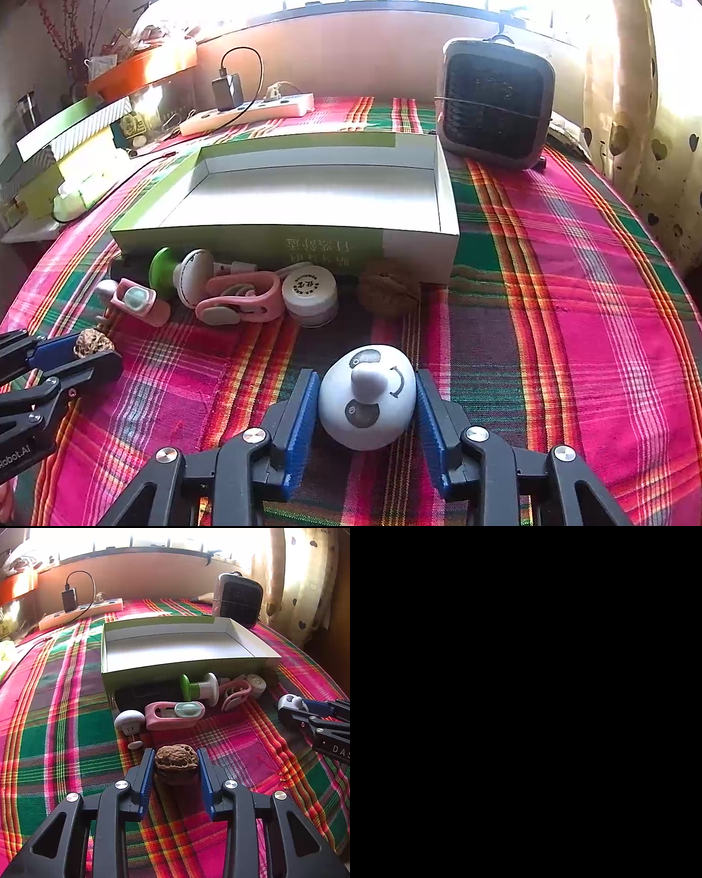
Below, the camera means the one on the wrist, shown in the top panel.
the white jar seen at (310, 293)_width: 1in
